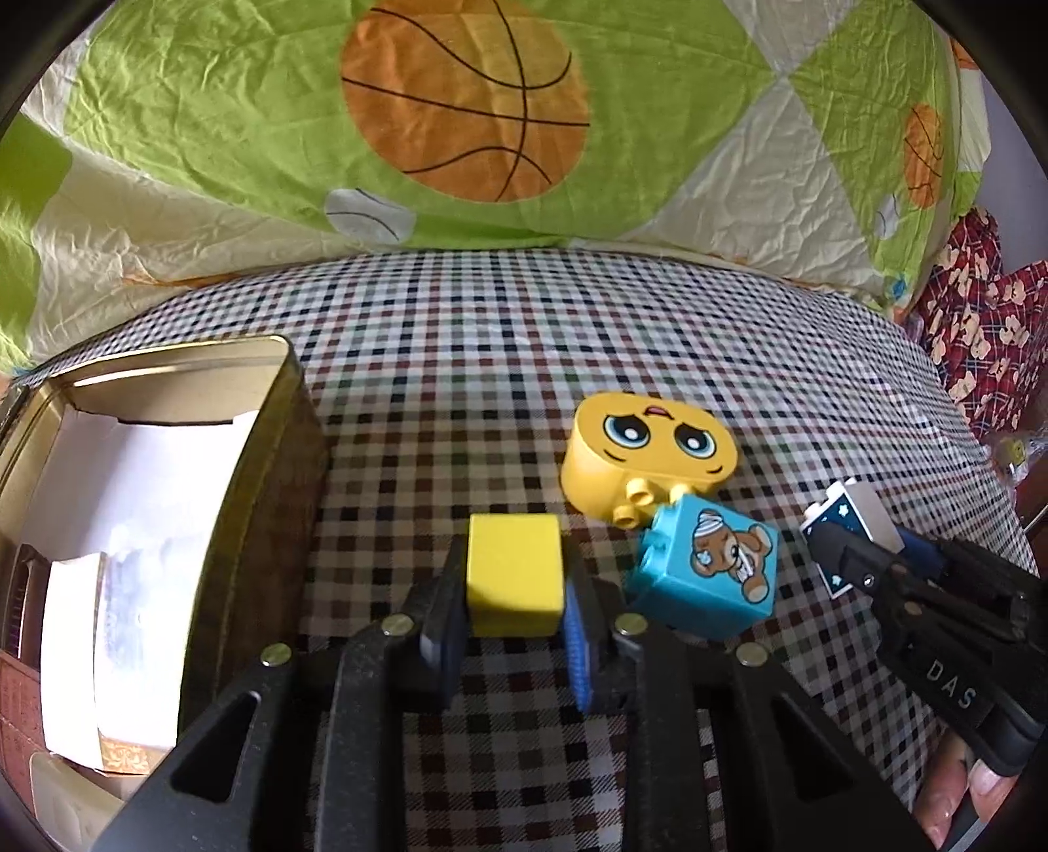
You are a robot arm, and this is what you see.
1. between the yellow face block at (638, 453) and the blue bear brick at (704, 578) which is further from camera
The yellow face block.
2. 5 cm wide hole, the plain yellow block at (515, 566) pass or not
Yes
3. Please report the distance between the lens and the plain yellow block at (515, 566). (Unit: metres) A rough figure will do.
It's 0.10 m away.
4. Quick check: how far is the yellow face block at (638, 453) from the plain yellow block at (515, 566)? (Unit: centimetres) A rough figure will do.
Around 6 cm.
